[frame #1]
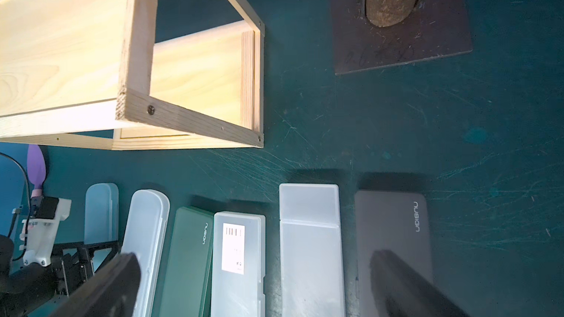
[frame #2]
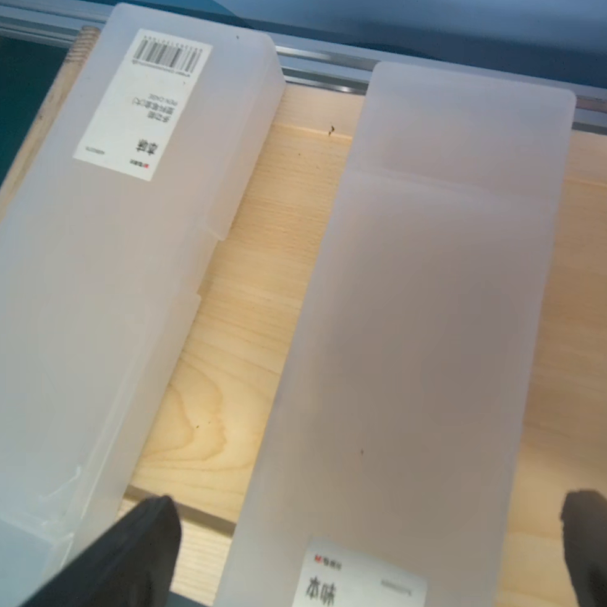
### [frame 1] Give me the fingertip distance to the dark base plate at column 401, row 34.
My estimate: 32.1 cm.

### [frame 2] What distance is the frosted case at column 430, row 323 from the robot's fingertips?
About 6.0 cm.

